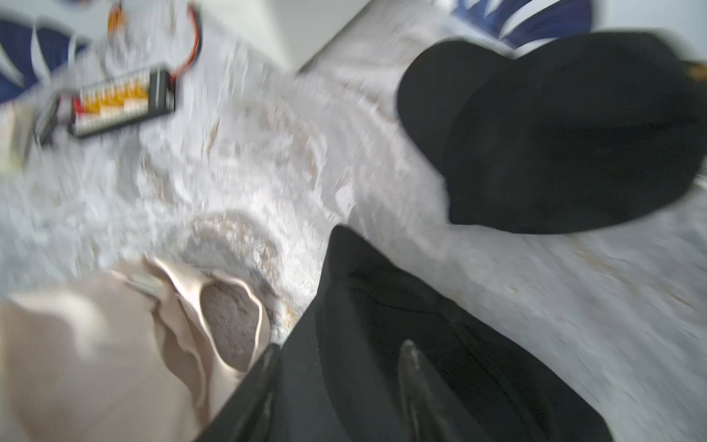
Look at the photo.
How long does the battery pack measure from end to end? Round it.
5 inches
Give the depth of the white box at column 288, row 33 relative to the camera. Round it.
10 inches
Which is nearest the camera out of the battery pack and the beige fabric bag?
the beige fabric bag
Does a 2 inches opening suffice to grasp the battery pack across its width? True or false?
false
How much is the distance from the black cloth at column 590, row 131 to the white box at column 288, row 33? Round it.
11 inches
